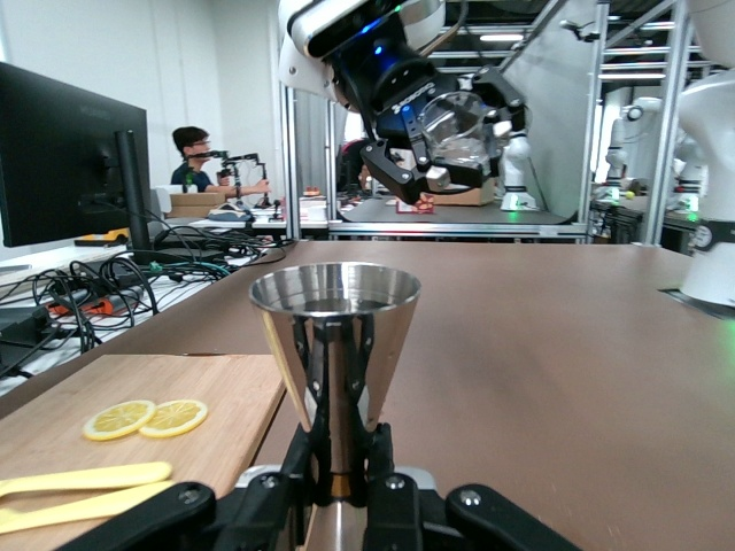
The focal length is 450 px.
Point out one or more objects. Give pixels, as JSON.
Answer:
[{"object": "jigger", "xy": [333, 310]}]

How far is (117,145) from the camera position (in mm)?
1022

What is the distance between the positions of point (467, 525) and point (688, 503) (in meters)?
0.318

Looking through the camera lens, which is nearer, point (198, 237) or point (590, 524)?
point (590, 524)

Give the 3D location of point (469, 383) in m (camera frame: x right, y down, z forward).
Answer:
(0.110, 0.118, 0.503)

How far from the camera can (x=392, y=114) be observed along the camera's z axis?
1.244 ft

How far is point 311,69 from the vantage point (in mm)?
413

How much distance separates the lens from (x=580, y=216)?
211.0 cm

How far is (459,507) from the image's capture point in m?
0.105

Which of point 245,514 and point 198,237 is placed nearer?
point 245,514

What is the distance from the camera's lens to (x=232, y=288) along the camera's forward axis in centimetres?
93.6

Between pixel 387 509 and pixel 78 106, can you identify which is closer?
pixel 387 509

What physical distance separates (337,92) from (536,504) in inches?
15.37

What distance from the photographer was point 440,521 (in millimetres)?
109

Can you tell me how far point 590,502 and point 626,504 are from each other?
0.080 feet

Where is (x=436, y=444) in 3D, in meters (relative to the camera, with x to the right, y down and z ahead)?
(0.058, 0.146, 0.392)

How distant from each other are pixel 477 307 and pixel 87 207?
87.8 centimetres

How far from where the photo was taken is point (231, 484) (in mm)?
323
